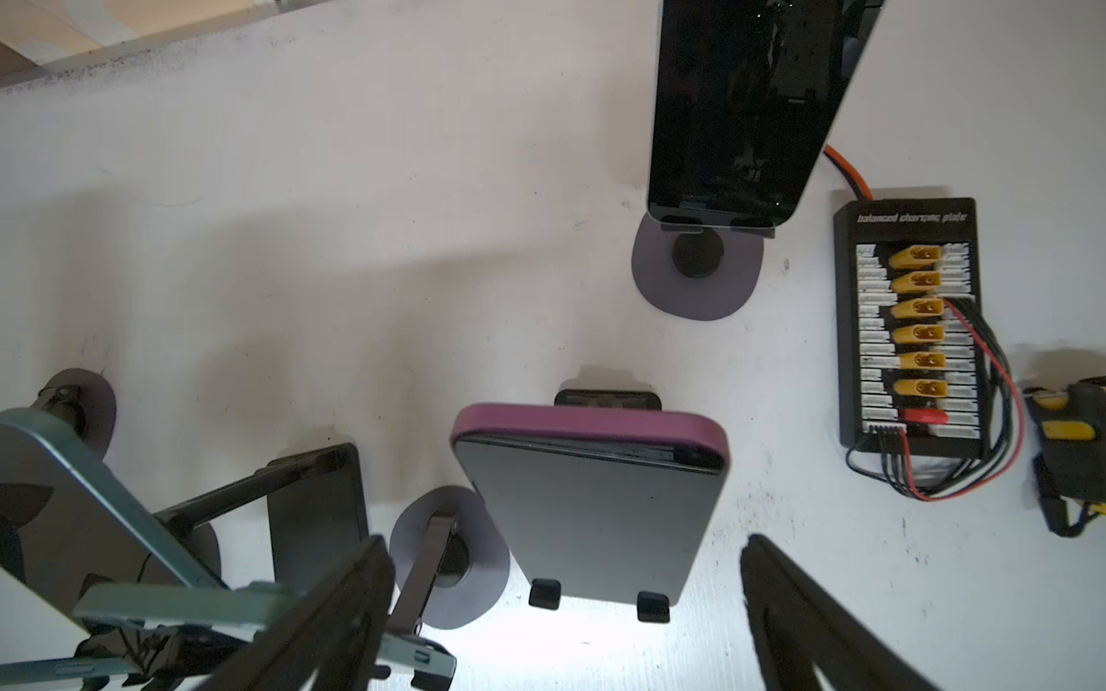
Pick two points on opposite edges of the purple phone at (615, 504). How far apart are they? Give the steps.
Physical size ≈ 6.8 cm
Edge pixels: (483, 498), (712, 510)
Size in the image = √((712 − 483)² + (510 − 498)²) = 229 px
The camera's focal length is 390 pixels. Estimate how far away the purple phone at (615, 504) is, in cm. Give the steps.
Depth = focal length × physical size / size in the image = 390 × 6.8 / 229 = 11.6 cm
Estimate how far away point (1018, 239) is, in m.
0.23
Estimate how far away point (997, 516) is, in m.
0.22
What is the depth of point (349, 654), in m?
0.08
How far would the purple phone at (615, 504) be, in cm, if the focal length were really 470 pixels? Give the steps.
Depth = focal length × physical size / size in the image = 470 × 6.8 / 229 = 14.0 cm
